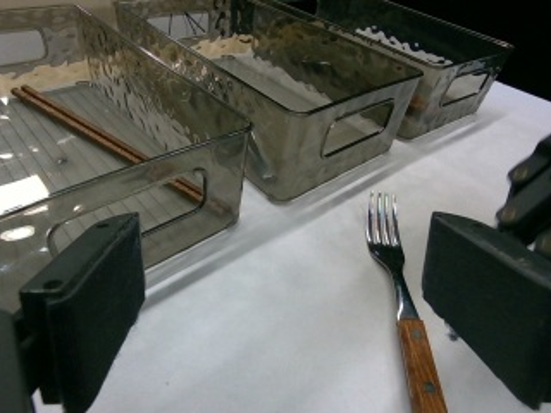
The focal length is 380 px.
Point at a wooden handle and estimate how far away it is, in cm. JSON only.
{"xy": [422, 381], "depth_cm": 17.8}
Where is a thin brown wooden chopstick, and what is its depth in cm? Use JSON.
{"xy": [30, 97], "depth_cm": 34.2}
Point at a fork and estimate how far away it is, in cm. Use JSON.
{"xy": [383, 228], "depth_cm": 27.2}
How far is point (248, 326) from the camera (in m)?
0.203
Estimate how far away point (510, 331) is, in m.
0.073
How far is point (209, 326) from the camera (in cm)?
20.0
